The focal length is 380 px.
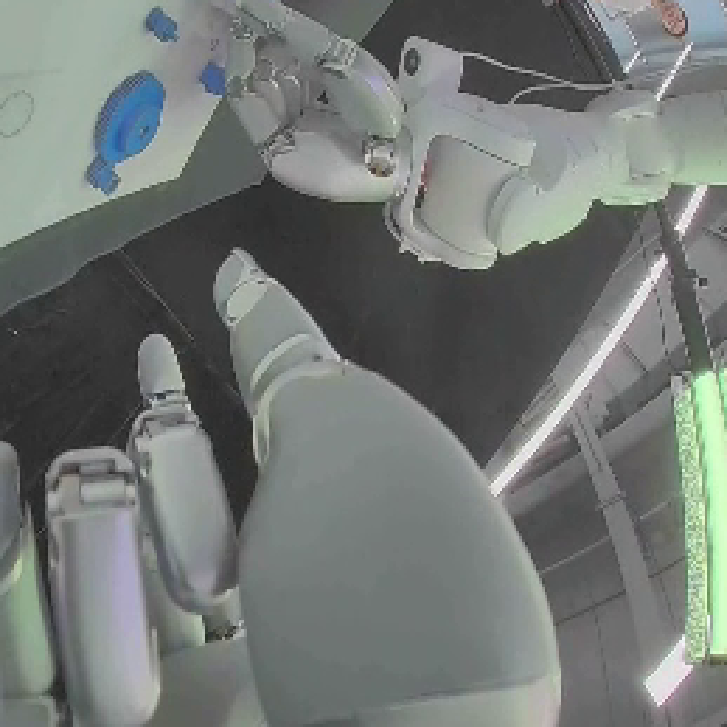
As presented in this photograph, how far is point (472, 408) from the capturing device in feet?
4.25

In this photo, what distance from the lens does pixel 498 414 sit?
52.26 inches

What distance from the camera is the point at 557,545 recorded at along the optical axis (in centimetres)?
245.4

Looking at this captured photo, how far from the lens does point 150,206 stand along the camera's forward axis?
38.0cm

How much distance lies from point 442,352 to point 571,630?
7.687 feet

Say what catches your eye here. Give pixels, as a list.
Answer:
- green light strip (708, 512)

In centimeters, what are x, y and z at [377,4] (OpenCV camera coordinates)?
(5.1, -48.5, 55.1)

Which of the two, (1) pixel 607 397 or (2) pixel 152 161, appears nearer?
(2) pixel 152 161

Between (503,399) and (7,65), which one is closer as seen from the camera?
(7,65)

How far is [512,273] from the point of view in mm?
1219

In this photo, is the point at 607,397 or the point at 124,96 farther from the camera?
the point at 607,397

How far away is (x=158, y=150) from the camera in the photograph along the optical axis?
311mm

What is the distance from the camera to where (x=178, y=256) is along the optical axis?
0.94 meters

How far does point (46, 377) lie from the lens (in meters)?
0.60

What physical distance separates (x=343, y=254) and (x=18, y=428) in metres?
0.89

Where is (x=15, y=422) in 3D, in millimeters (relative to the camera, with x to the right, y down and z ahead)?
(-672, 79, 523)

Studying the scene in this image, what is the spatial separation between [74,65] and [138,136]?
3.18 inches

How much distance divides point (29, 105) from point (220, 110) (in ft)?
0.89
